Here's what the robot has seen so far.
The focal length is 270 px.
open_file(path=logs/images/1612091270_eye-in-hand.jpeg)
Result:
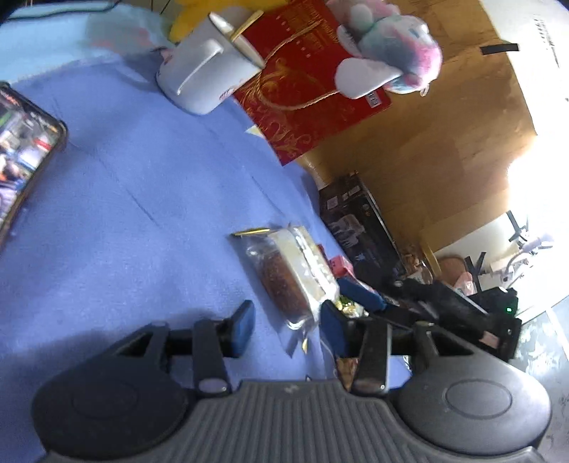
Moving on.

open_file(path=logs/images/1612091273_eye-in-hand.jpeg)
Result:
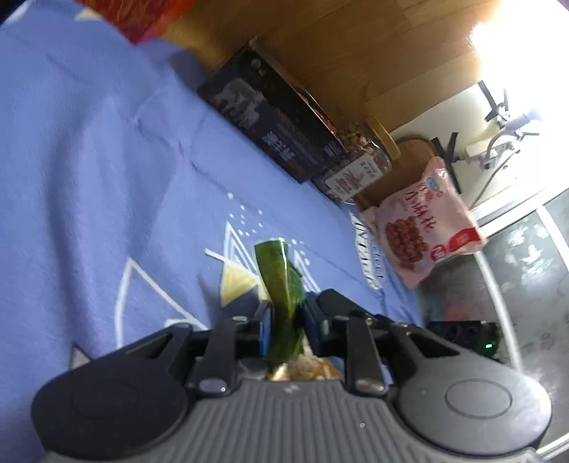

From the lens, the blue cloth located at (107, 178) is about twelve centimetres away.
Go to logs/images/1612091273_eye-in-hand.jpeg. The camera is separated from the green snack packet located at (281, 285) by fourteen centimetres.
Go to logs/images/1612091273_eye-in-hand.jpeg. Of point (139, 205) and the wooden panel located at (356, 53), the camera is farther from the wooden panel located at (356, 53).
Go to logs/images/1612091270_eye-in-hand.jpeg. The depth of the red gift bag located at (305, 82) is thirty-one centimetres.
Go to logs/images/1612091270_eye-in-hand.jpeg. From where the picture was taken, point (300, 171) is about forty-four centimetres away.
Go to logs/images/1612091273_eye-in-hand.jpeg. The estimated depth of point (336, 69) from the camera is thirty-five centimetres.
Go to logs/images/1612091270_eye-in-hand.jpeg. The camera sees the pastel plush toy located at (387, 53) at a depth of twenty-six centimetres.
